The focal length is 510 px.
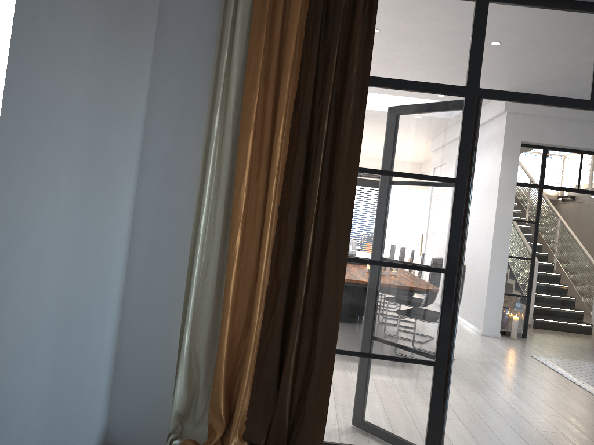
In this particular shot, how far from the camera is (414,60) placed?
292 centimetres

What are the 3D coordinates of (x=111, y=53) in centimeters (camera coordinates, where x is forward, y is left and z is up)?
(222, 80, 67)

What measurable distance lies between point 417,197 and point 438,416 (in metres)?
1.23

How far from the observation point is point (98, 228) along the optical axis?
2302 mm

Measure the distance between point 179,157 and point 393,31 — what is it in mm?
1401

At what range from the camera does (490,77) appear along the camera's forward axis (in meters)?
2.91

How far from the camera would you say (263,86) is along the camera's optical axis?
267cm

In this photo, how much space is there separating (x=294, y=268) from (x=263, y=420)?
2.52ft

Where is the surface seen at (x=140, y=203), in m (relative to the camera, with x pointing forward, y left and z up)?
(2.73, 0.83, 0.03)

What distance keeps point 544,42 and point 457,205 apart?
1045mm

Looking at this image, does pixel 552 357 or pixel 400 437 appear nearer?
pixel 400 437

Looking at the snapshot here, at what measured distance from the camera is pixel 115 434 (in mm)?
2711

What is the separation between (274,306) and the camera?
8.52 feet

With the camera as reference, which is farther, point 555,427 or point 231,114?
point 555,427

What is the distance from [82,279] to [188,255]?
63 cm

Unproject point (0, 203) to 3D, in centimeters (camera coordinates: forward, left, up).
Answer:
(156, 90, 2)

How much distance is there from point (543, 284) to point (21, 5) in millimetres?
9246

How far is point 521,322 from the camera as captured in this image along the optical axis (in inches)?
275

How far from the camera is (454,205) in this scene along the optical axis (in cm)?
289

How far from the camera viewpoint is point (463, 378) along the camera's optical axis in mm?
4778

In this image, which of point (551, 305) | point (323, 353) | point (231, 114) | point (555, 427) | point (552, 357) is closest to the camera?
point (323, 353)

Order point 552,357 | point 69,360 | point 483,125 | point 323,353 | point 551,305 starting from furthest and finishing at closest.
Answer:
point 551,305 > point 483,125 > point 552,357 > point 323,353 > point 69,360

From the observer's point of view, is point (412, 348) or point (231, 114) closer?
point (231, 114)
